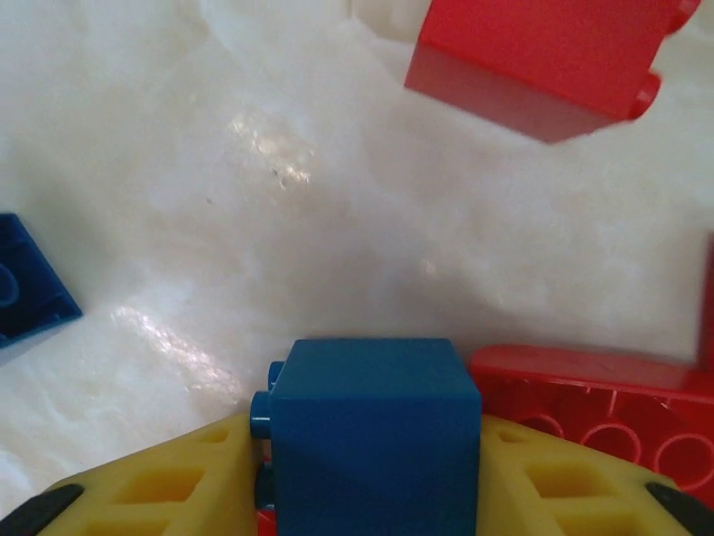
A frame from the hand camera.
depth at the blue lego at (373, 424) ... 8 centimeters.
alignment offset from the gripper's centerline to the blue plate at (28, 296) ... 8 centimeters to the left, 2 centimeters up.
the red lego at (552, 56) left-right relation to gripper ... Right.
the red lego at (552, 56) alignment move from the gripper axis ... 3 centimeters to the right, 7 centimeters up.
